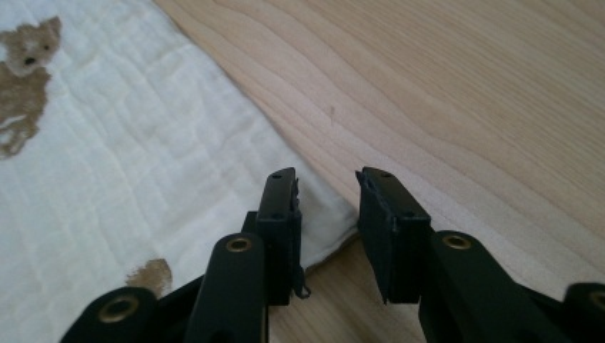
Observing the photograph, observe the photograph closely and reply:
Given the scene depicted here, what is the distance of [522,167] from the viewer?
0.120 meters

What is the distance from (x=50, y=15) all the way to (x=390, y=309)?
22.8 cm

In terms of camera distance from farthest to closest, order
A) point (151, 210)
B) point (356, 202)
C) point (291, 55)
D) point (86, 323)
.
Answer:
point (291, 55) → point (151, 210) → point (356, 202) → point (86, 323)

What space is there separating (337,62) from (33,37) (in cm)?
16.5

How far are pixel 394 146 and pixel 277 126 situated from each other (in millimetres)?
50

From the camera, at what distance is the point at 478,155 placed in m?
0.123

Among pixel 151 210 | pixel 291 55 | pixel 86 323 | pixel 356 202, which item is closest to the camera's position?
pixel 86 323

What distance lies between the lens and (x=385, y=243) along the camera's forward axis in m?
0.073

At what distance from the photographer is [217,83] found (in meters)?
0.146

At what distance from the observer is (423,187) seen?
4.71 inches

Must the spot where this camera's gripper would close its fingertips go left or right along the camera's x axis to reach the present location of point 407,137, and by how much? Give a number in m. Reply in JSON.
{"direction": "right", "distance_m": 0.035}

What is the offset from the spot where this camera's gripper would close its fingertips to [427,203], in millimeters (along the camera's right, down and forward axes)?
(39, 6, 5)

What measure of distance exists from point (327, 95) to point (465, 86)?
0.061 m

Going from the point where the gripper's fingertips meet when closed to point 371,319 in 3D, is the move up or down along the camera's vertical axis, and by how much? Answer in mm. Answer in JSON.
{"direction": "down", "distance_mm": 43}

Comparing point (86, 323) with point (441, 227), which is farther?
point (441, 227)

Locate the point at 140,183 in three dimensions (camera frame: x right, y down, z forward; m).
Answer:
(-0.067, 0.005, 0.128)

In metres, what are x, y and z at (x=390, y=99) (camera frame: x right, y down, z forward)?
(0.039, -0.032, 0.137)

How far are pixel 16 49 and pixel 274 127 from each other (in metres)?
0.150

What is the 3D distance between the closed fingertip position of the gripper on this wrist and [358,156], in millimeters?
24

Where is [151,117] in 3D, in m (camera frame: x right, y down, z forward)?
(-0.068, -0.024, 0.141)

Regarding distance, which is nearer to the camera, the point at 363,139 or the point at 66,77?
the point at 363,139

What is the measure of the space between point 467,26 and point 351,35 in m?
0.056

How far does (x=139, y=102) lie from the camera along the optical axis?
0.145 metres

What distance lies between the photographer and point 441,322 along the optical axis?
6.2cm

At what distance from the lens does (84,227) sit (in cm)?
12.2

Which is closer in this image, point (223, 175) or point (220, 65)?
point (223, 175)

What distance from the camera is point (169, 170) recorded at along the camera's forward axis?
0.425 ft
